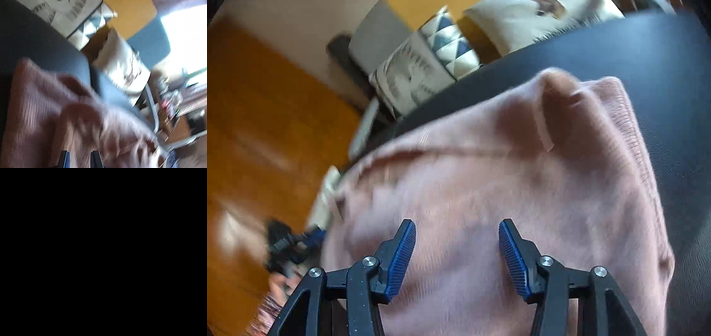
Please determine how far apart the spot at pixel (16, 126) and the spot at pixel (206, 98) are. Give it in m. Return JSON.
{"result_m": 2.160}

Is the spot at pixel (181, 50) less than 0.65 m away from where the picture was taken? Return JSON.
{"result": false}

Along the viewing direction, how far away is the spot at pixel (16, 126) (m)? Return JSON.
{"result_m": 0.114}

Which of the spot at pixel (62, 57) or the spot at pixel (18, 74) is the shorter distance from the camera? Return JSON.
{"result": "spot at pixel (18, 74)"}

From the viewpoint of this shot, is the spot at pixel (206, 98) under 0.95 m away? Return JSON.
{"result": false}

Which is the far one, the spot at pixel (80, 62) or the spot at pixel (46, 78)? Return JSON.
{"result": "spot at pixel (80, 62)"}

